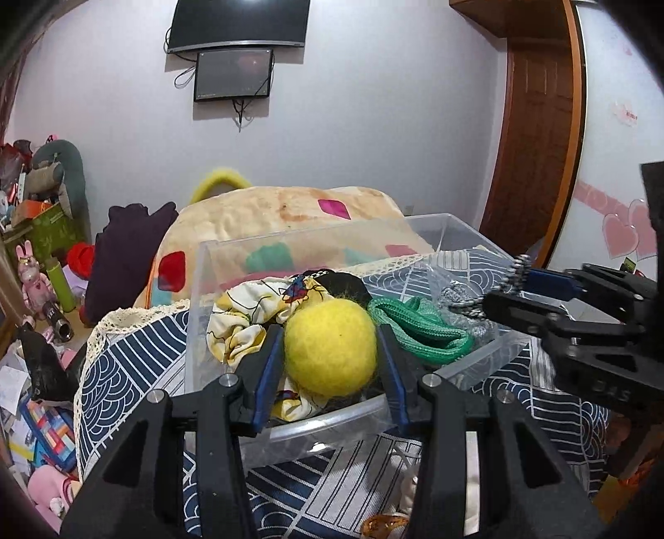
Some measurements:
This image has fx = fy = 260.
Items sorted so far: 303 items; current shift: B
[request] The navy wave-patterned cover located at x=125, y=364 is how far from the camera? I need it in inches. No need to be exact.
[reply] approximately 6 inches
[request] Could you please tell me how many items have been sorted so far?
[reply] So far, 303 items have been sorted.
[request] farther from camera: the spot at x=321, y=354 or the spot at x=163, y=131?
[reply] the spot at x=163, y=131
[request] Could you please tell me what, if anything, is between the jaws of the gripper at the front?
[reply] A fuzzy yellow ball is between the jaws of the gripper.
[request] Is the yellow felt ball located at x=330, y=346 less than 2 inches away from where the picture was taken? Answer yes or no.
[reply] no
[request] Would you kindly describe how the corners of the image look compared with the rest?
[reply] The corners of the image are dark, while the rest of the room looks fairly evenly lit.
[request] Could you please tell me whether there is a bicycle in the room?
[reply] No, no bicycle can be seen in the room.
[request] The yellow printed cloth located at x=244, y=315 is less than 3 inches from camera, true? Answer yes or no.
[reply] no
